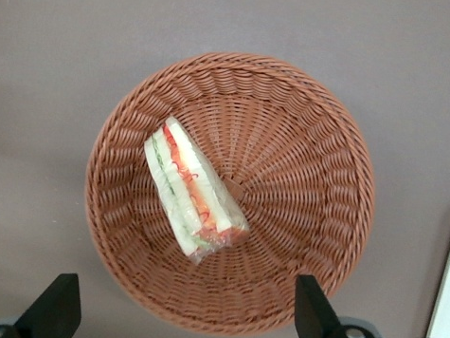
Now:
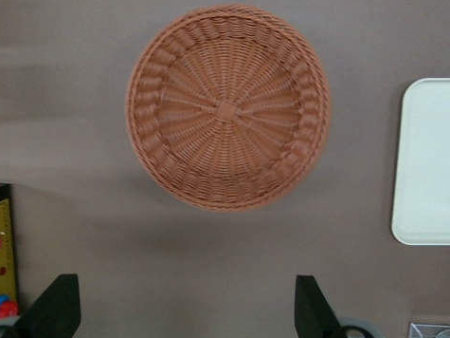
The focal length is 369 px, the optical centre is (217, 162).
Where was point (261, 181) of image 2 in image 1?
[257, 297]
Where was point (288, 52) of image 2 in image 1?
[326, 134]
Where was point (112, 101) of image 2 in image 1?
[75, 147]
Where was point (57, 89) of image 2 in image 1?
[3, 117]
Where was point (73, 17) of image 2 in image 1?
[44, 27]
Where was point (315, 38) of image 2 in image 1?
[362, 119]
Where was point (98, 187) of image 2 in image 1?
[33, 257]
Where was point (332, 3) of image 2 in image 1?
[391, 79]
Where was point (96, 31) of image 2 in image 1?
[71, 52]
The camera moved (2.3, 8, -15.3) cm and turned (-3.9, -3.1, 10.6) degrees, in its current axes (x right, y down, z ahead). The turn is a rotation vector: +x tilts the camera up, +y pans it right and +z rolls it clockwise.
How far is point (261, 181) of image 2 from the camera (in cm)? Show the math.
In image 1: (257, 297)
Lens distortion: small
With the camera's turn undone = (257, 297) rotated by (3.9, 3.1, -10.6) degrees = (298, 259)
Parallax in y = 259 - 181 = 78 px
Pixels from centre = 259 - 162 = 97 px
Depth = (focal length × move down - pixels from centre × move ahead) / parallax = (369 × 8 - 97 × (-15.3)) / 78 = (2952 - (-1484.1)) / 78 = 4436.1 / 78 = 56.9 cm
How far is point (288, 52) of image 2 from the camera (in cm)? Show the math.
In image 1: (326, 134)
Lens distortion: small
With the camera's turn undone = (326, 134) rotated by (3.9, 3.1, -10.6) degrees = (340, 86)
Parallax in x = 340 - 288 = 52 px
Pixels from centre = 340 - 217 = 123 px
Depth = (focal length × move right - pixels from centre × move ahead) / parallax = (369 × 2.3 - 123 × (-15.3)) / 52 = (848.7 - (-1881.9)) / 52 = 2730.6 / 52 = 52.5 cm
